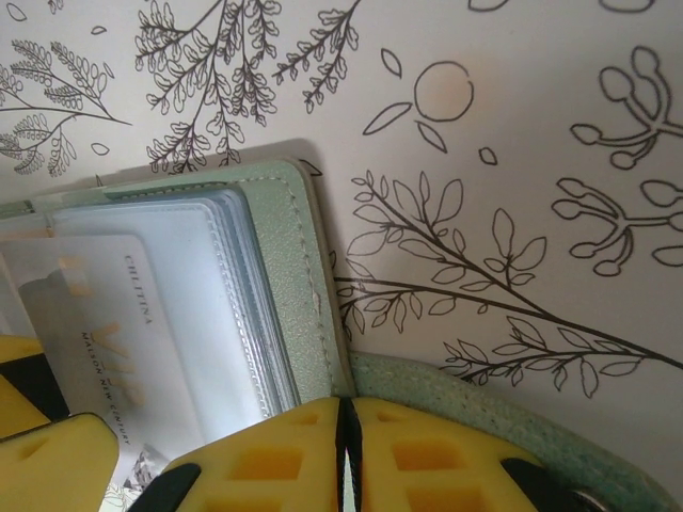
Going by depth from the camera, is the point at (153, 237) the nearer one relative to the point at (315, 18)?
nope
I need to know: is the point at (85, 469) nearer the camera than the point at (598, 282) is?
nope
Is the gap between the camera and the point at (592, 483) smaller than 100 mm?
yep
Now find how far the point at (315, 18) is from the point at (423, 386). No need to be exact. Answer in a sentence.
A straight line from the point at (423, 386) to the point at (315, 18) would be 69 mm long.
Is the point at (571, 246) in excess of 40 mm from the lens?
yep
